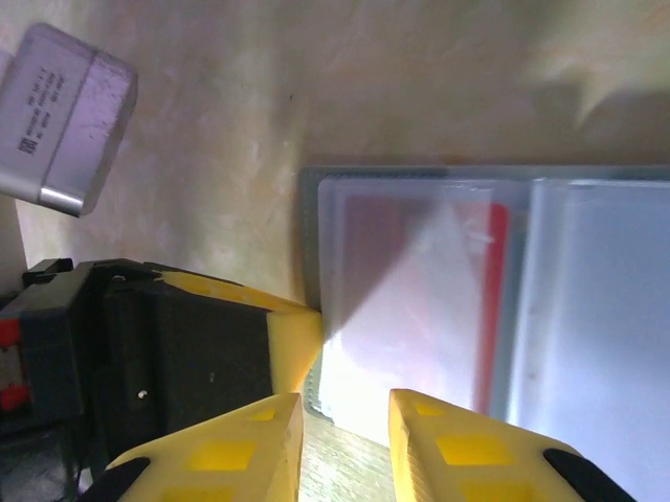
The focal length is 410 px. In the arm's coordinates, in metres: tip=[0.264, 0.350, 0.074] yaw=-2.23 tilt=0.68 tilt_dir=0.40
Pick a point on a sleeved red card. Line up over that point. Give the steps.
Sleeved red card: at (419, 272)
Going straight down, the gripper lands at: (432, 346)
Error right in the image ~ -0.005 m
Error up in the image ~ 0.024 m
Image right, in the arm's axes = (cos(yaw), sin(yaw)) = (cos(-2.23), sin(-2.23)) = (-0.612, -0.790)
Image up, in the arm's axes = (-sin(yaw), cos(yaw)) = (0.790, -0.612)
Move = error right * image right + error up * image up = -0.005 * (-0.612, -0.790) + 0.024 * (0.790, -0.612) = (0.022, -0.011) m
Goal = tip + move = (0.264, 0.350) + (0.022, -0.011) = (0.286, 0.339) m
Length of the move = sqrt(0.022**2 + (-0.011)**2) = 0.025 m
Lined up already (within 0.02 m)? 0.025 >= 0.02, so no
